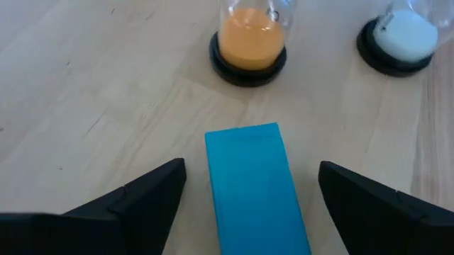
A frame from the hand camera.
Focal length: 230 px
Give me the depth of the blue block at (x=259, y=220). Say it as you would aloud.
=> Nine centimetres
